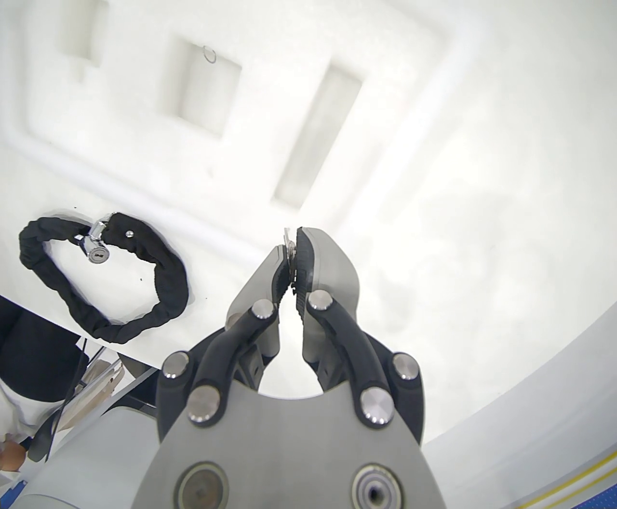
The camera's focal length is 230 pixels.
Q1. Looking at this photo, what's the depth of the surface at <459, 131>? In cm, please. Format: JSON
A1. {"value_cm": 16.4}

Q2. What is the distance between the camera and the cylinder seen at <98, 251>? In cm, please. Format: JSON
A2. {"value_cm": 22.1}

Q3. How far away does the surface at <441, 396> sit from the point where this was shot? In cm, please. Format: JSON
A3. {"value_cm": 29.9}

